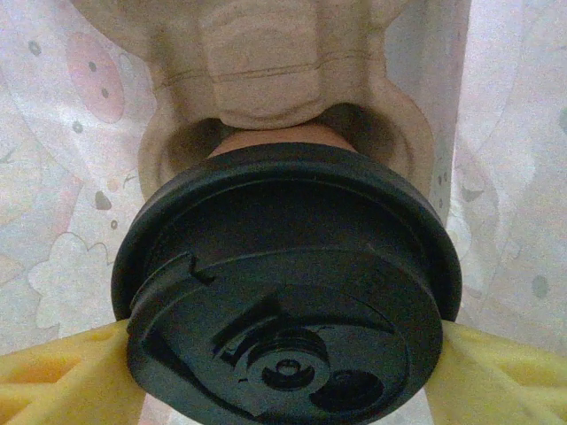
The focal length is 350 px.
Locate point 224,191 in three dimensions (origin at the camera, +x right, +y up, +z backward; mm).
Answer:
(-12, 4, -74)

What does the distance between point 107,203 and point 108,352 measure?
0.195 feet

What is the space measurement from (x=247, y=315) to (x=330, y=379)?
29 millimetres

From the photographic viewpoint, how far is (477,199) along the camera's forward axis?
107 mm

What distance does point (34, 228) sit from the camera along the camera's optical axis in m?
0.09

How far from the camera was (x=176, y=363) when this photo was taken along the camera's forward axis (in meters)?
0.07

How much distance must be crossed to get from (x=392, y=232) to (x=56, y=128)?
0.09 meters

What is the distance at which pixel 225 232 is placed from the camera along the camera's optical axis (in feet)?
0.22

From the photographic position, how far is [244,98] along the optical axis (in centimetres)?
10.9

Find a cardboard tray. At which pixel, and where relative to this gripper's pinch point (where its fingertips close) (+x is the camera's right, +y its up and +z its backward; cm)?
(266, 53), offset (-0.6, 8.0, -0.7)

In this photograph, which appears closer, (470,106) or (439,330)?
(439,330)

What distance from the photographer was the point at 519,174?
89 mm

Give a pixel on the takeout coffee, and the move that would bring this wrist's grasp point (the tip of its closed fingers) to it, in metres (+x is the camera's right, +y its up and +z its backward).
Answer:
(283, 293), offset (-0.001, 0.019, 0.030)

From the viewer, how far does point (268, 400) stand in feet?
0.26

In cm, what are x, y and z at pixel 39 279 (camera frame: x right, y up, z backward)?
(-6.3, -1.7, -8.9)

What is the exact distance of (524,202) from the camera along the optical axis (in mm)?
89

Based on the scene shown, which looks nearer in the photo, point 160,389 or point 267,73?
point 160,389

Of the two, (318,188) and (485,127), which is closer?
(318,188)

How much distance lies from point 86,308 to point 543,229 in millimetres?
126
